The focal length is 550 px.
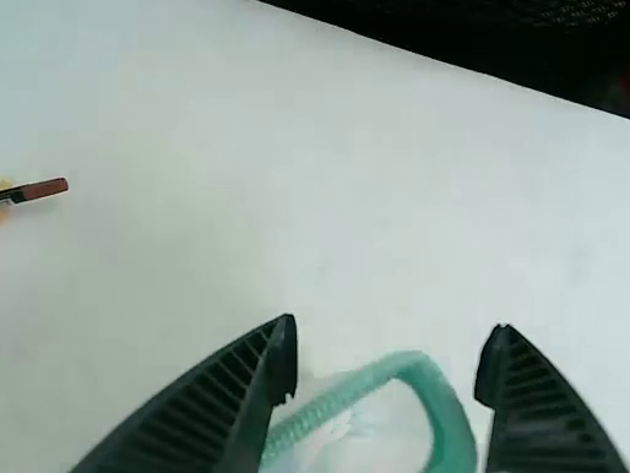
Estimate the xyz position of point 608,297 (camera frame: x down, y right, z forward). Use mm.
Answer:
(38, 182, 340)

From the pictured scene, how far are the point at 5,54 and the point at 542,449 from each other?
431 millimetres

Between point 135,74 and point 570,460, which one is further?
point 135,74

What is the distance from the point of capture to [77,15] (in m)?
0.411

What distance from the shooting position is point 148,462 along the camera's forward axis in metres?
0.085

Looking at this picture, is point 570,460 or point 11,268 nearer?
point 570,460

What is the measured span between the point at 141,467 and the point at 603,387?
1.017 ft

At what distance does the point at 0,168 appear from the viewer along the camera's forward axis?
36.2 cm

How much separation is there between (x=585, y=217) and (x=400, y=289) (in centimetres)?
13.4

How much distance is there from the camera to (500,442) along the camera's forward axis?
0.089m

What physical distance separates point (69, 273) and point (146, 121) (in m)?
0.114

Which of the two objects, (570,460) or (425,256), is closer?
(570,460)

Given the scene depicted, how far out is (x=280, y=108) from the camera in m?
0.386

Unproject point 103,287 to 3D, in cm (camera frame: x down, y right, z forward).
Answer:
(3.1, -12.7, 33.4)

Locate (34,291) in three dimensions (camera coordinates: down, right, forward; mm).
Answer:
(33, -166, 333)

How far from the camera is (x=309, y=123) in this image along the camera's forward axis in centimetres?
38.3

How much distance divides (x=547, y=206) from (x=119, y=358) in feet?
0.928

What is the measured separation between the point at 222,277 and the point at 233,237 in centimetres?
2.7

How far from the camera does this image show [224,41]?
1.333 ft

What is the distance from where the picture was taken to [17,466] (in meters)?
0.296

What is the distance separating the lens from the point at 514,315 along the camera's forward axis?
334 mm
